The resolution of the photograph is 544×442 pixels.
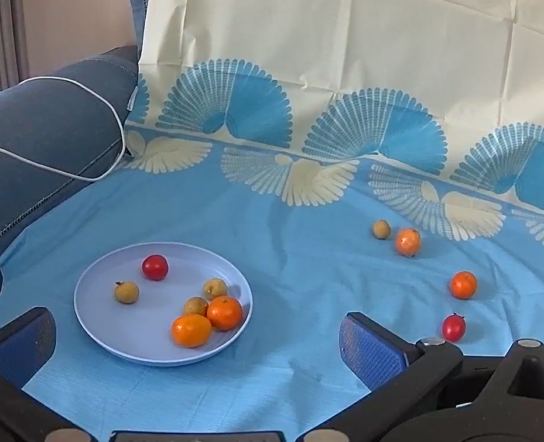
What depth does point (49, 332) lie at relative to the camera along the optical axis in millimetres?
116

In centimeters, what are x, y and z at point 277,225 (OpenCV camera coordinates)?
(0.9, 0.6, 64.6)

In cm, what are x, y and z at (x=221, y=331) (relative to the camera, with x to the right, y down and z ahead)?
(-5.1, 11.6, 44.9)

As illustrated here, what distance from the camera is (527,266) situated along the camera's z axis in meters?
0.61

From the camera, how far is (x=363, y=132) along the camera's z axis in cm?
78.6

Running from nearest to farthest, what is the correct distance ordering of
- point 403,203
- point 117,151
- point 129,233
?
point 129,233 < point 403,203 < point 117,151

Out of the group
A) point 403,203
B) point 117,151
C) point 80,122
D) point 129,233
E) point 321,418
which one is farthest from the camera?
point 117,151

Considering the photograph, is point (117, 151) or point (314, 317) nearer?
point (314, 317)

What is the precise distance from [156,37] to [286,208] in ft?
1.38

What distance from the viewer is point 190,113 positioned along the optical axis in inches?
32.13

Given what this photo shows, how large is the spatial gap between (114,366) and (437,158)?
2.010ft

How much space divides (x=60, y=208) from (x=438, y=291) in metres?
0.55

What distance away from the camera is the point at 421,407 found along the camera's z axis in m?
0.07

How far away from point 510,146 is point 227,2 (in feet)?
1.90

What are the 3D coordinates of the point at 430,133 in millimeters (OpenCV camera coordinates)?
(290, -154, 751)

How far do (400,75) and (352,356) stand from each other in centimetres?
72.2

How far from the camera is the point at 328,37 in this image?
2.438 feet

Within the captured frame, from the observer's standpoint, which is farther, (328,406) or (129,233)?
(129,233)

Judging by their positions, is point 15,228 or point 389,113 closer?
point 15,228

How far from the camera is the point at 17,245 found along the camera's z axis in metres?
0.52

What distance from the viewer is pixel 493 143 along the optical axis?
706mm

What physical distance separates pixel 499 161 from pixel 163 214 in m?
0.59

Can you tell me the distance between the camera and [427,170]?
0.74 m
